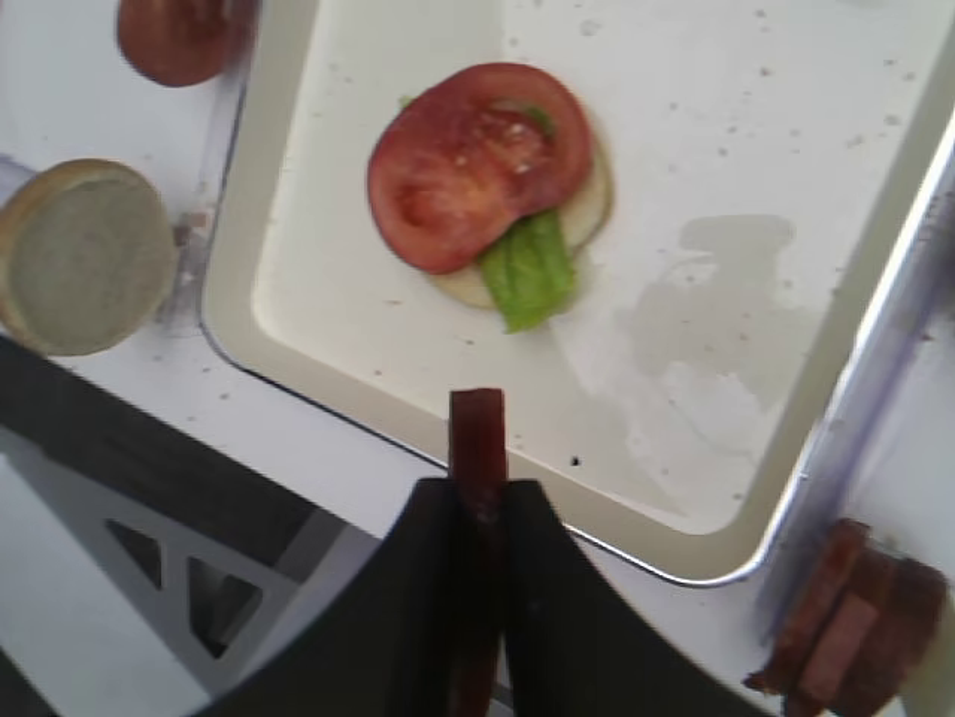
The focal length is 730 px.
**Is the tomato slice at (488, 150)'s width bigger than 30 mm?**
yes

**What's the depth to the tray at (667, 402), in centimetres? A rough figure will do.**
29 cm

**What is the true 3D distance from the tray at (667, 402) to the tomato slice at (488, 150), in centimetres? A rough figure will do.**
12 cm

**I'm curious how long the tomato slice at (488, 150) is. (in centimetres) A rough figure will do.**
9 cm

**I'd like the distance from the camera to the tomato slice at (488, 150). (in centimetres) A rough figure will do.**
27 cm

